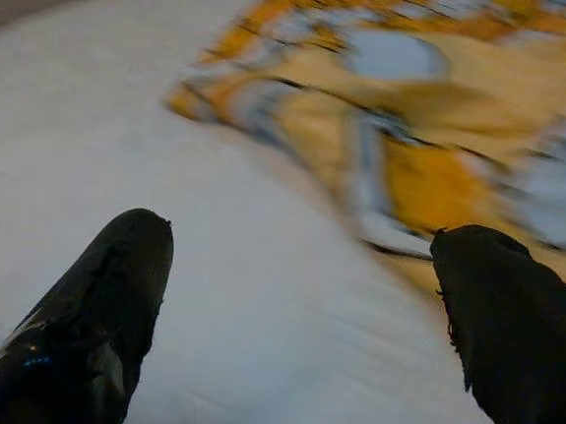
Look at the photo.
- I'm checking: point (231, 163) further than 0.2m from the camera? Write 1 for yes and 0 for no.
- 1
